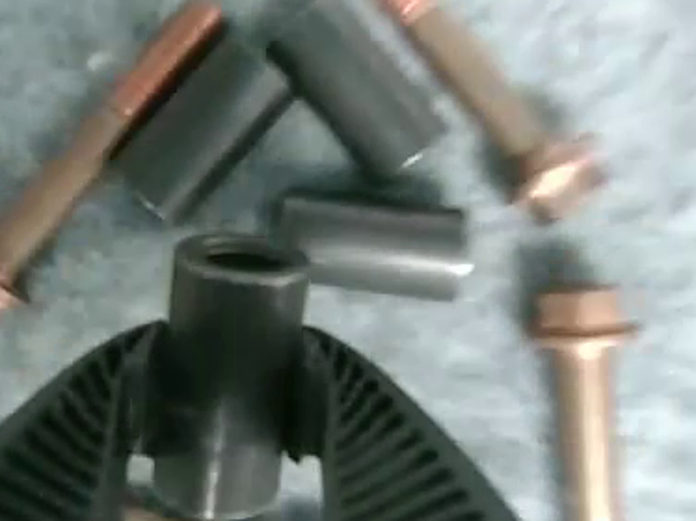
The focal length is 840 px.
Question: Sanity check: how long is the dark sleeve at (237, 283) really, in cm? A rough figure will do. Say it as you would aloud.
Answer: Four centimetres

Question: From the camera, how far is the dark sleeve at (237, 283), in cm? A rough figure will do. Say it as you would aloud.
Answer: Eleven centimetres

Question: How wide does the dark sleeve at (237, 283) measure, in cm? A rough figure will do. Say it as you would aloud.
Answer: Two centimetres

